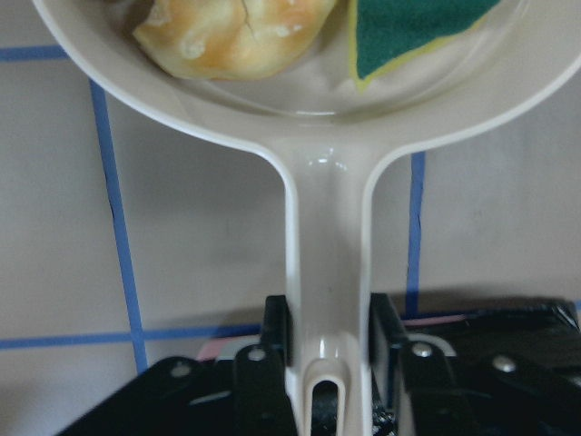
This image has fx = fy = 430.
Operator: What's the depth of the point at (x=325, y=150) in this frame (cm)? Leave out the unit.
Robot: 15.9
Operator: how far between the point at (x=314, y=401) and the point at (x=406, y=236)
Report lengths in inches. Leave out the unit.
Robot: 9.1
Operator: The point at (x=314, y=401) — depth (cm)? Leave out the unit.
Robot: 16.0
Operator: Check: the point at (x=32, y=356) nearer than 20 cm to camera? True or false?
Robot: False
